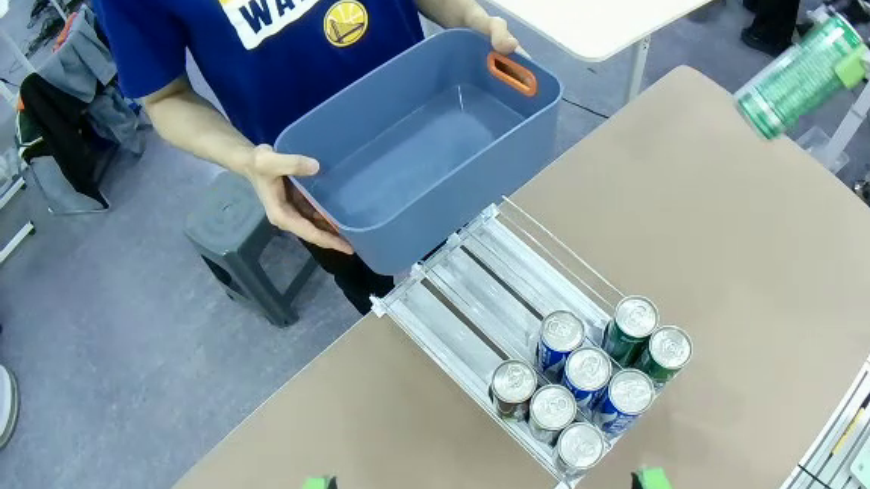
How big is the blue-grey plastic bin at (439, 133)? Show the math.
Physical span: about 29.6 cm
Edges: (325, 214), (532, 63)
Span in pixels = sqrt((532 - 325)^2 + (214 - 63)^2) = 256 px
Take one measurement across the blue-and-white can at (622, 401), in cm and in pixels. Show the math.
Physical span: about 4.6 cm
Edges: (608, 387), (637, 416)
Span in pixels = sqrt((637 - 608)^2 + (416 - 387)^2) = 41 px
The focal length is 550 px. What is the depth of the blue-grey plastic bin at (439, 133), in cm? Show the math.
Distance from the camera = focal length * physical span / span in pixels = 550 * 29.6 / 256 = 63.6 cm
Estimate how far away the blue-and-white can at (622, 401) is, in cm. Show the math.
Distance from the camera = focal length * physical span / span in pixels = 550 * 4.6 / 41 = 61.7 cm
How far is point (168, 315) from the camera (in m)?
1.79
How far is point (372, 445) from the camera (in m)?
0.71
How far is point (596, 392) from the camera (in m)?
0.61
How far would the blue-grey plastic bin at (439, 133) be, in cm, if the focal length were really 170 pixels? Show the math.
Distance from the camera = focal length * physical span / span in pixels = 170 * 29.6 / 256 = 19.7 cm
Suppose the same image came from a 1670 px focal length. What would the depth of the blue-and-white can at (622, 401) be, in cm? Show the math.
Distance from the camera = focal length * physical span / span in pixels = 1670 * 4.6 / 41 = 187.4 cm
